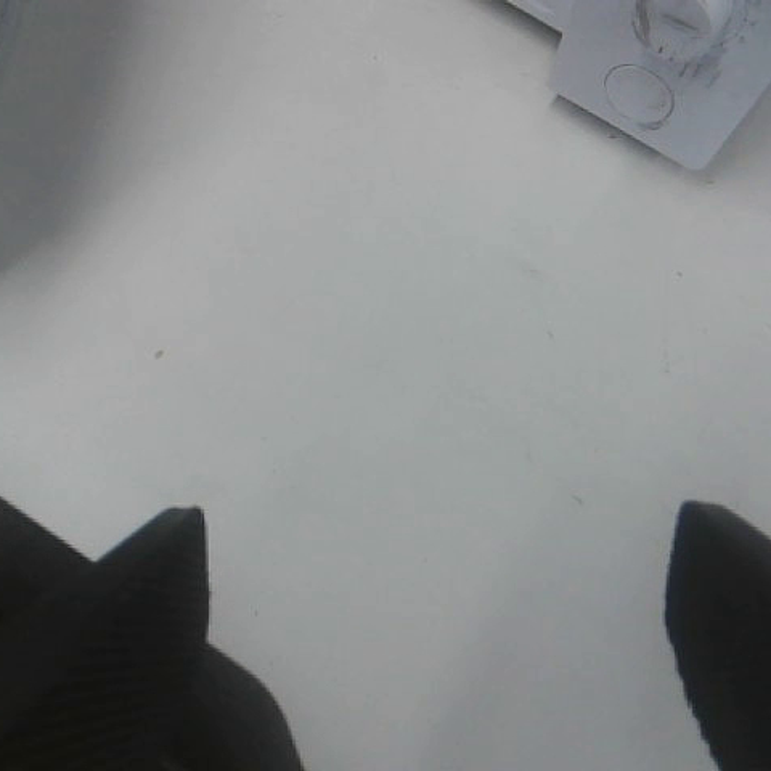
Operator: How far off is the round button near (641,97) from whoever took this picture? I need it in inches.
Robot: That's 15.4 inches.
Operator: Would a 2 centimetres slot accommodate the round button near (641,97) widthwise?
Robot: no
